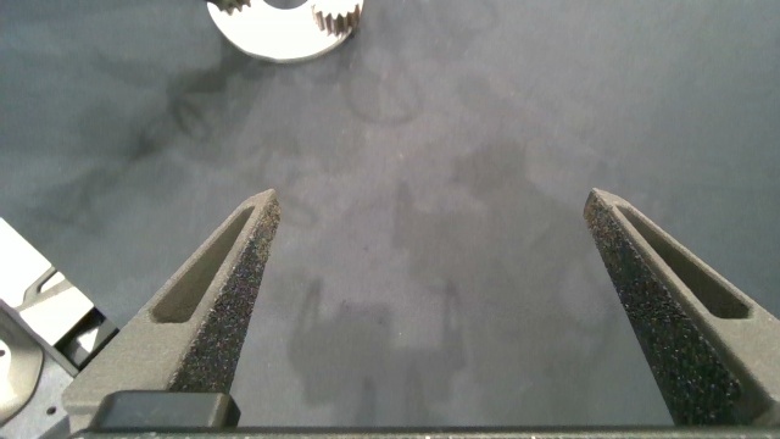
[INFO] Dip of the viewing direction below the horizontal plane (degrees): 78
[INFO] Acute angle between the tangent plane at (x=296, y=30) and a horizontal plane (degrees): 1
